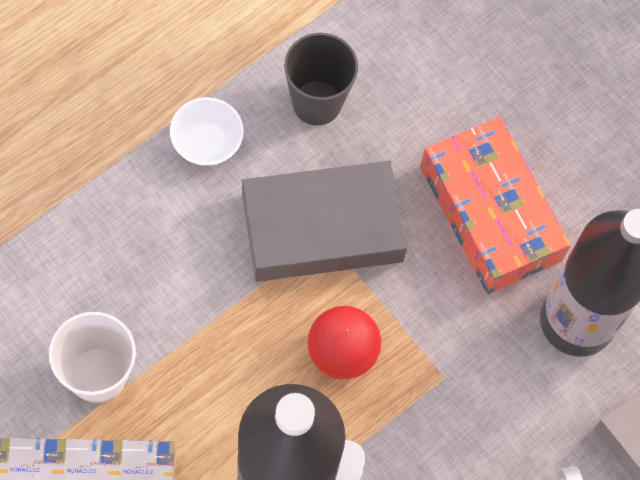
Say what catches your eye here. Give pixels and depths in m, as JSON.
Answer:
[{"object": "cup", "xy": [320, 76], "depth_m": 2.030}]

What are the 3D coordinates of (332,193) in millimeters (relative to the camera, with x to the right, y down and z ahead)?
(14, -53, 1945)

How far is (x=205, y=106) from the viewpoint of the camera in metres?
2.003

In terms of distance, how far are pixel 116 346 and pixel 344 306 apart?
0.835 ft

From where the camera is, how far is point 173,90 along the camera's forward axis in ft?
9.356

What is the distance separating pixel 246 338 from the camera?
193.0cm

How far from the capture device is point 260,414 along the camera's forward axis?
1383 millimetres

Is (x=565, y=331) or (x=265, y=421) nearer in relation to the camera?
(x=265, y=421)

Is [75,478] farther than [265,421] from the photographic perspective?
Yes

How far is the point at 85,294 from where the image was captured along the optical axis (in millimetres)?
1939

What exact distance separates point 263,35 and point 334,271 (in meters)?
1.013

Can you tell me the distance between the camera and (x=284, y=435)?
1.351m

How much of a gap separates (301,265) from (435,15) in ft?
1.231

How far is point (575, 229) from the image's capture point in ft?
6.545

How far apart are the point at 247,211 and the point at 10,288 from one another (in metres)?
0.281

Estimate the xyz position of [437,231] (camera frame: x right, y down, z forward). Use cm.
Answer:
(13.6, -1.0, 198.6)

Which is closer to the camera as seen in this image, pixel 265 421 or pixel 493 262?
pixel 265 421

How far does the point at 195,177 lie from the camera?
1.994m
